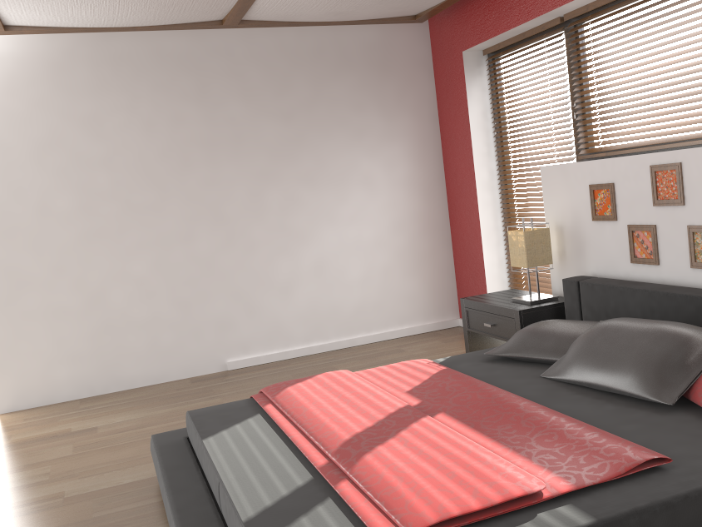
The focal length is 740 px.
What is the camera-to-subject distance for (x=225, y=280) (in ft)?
17.6

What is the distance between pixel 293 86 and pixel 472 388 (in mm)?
3215

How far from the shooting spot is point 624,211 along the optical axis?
3776 millimetres

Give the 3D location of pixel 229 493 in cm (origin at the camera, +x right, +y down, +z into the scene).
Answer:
(-37, 70, 228)

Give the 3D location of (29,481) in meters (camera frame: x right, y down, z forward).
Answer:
(-1.51, 1.02, 3.55)

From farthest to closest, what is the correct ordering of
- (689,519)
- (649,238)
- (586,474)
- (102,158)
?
(102,158), (649,238), (586,474), (689,519)

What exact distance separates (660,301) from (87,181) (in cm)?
368

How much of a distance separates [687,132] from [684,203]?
1.86 ft

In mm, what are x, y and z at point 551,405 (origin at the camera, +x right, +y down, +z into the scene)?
(745, 527, 2722)

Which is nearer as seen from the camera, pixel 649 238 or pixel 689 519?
pixel 689 519

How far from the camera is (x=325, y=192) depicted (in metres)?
5.57

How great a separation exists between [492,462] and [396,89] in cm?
406

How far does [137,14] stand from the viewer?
13.9 feet

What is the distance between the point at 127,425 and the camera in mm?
4286

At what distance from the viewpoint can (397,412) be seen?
270 cm

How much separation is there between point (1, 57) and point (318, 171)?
2229mm

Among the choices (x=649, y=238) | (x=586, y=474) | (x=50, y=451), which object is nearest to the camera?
(x=586, y=474)

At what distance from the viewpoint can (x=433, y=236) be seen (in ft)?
19.3

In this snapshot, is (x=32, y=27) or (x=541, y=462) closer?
(x=541, y=462)

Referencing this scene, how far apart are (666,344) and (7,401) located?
13.6 feet

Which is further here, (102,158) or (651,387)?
(102,158)

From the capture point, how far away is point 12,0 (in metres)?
3.84

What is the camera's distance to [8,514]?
3.18 meters
